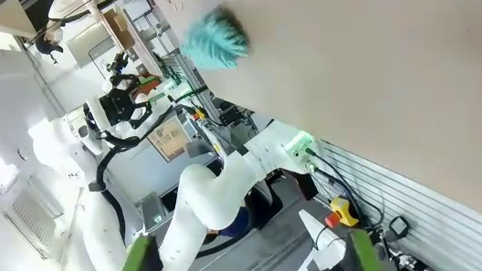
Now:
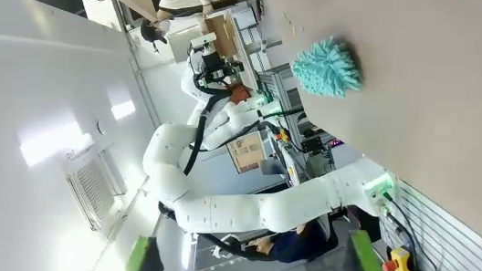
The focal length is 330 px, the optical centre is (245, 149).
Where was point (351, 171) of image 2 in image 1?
[267, 137]
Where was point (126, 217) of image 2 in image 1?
[71, 236]
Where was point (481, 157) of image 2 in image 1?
[388, 99]
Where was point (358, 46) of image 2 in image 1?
[236, 12]
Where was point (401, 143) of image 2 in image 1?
[303, 100]
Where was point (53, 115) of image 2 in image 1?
out of view
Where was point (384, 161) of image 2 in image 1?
[294, 121]
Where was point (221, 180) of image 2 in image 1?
[153, 172]
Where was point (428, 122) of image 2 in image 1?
[323, 73]
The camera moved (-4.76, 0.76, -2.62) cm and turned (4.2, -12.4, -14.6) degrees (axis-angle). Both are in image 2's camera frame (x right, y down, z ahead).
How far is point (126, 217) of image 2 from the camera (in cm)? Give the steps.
Match in image 1: (71, 236)
Lens distortion: too large to triangulate
Estimated depth: about 325.6 cm
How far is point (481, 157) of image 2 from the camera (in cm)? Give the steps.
Match in image 1: (388, 99)
Lens distortion: too large to triangulate
Estimated depth: about 29.4 cm
